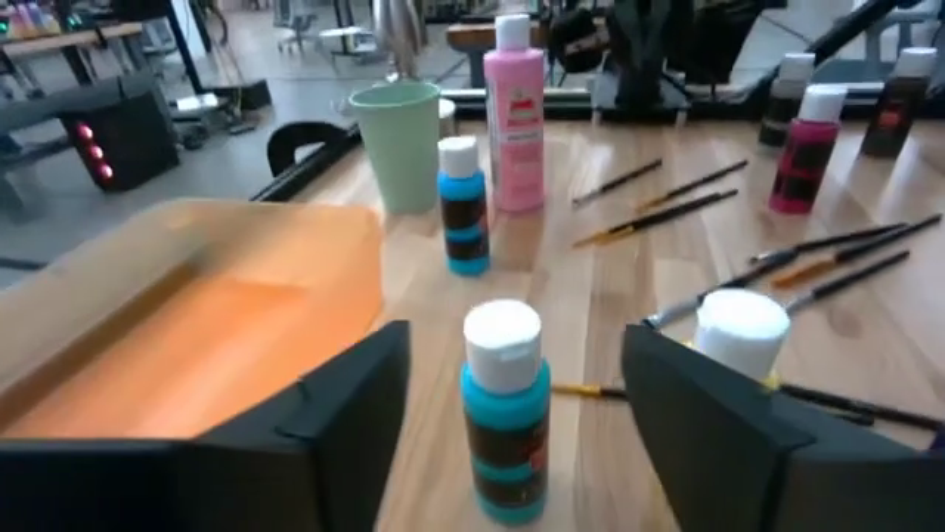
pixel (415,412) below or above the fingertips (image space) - below
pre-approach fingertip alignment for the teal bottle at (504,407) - 0 centimetres left; 4 centimetres down
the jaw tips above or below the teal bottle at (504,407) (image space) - above
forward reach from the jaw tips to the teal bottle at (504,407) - 4 centimetres
